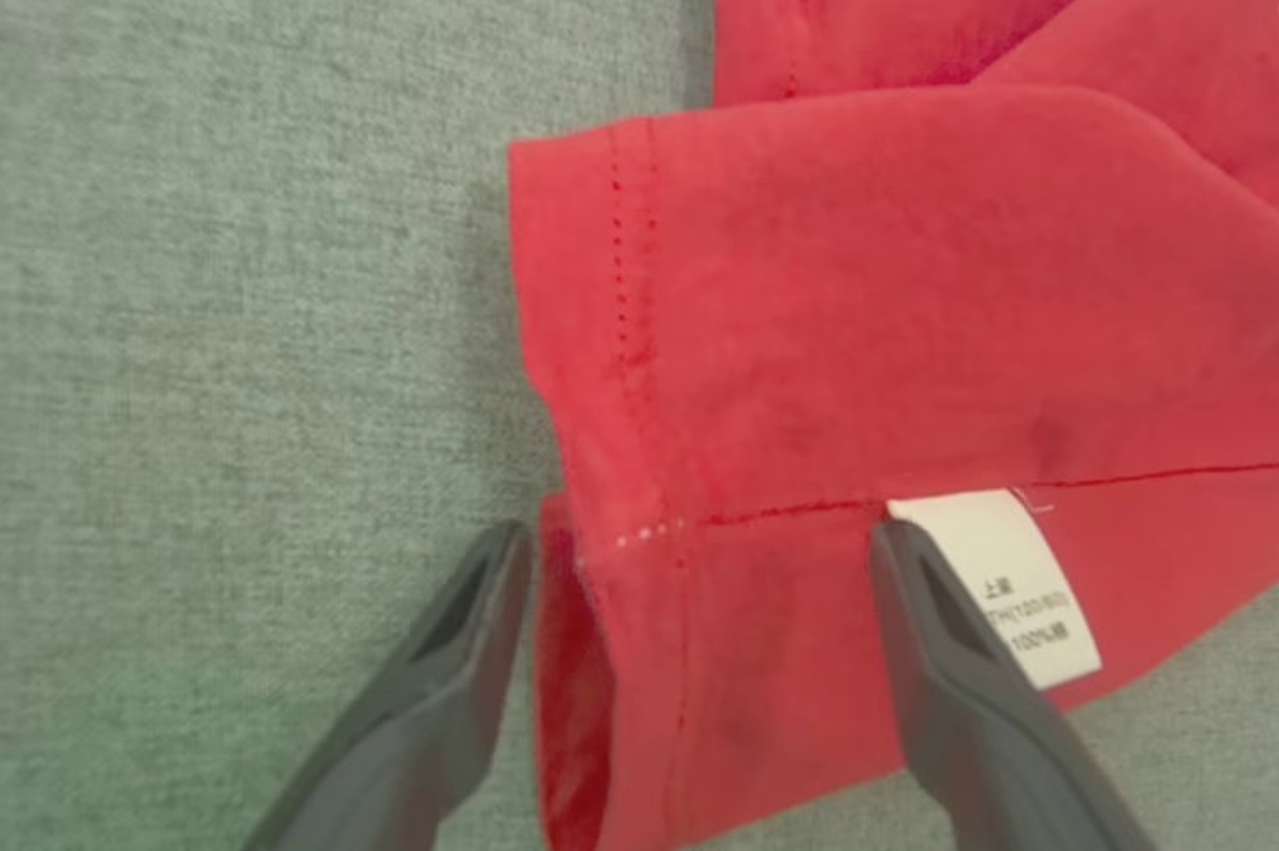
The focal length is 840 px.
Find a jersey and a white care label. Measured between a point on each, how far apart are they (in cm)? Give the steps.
Jersey: pixel (969, 279), depth ~ 12.7 cm
White care label: pixel (1023, 590), depth ~ 13.2 cm
Gap across the image ~ 4.9 cm
Depth gap = 13.2 - 12.7 = 0.5 cm
Distance = sqrt(gap across the image**2 + depth gap**2) = sqrt(4.9**2 + 0.5**2) = 4.9 cm
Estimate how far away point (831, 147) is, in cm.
11.5
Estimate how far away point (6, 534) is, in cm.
8.8
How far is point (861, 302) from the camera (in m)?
0.121
